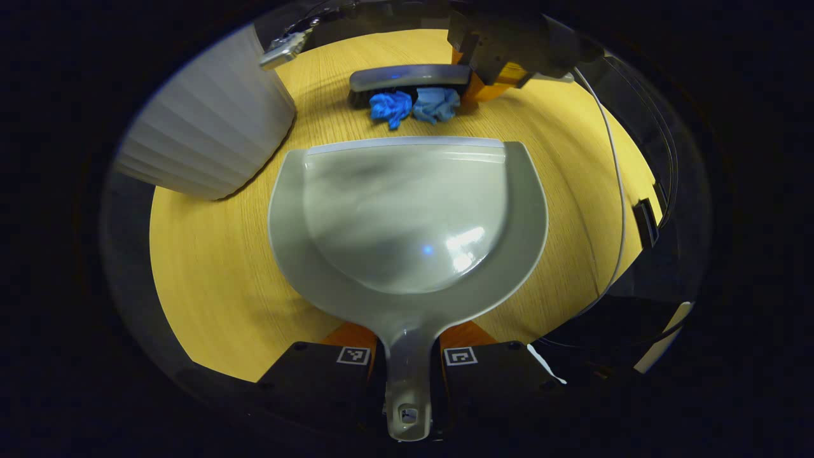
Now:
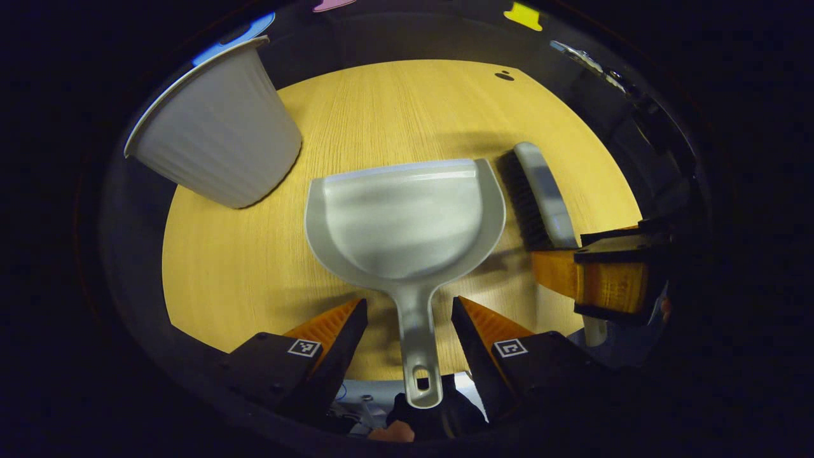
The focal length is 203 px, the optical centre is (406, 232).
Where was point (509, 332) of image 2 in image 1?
on the gripper
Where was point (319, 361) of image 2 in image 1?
on the gripper
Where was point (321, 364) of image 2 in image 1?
on the gripper
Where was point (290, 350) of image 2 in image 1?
on the gripper
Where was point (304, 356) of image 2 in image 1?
on the gripper
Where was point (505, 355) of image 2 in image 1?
on the gripper
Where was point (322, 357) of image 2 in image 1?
on the gripper
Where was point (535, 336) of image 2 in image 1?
on the gripper
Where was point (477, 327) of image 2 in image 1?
on the gripper
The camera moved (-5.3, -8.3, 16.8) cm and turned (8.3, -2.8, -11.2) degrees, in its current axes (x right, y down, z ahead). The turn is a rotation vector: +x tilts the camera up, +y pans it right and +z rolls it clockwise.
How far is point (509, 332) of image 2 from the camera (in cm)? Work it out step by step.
In image 1: it moves with the camera, so can't triangulate
Estimated depth ≈ 8.8 cm
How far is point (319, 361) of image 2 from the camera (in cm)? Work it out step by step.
In image 1: it moves with the camera, so can't triangulate
Estimated depth ≈ 6.6 cm
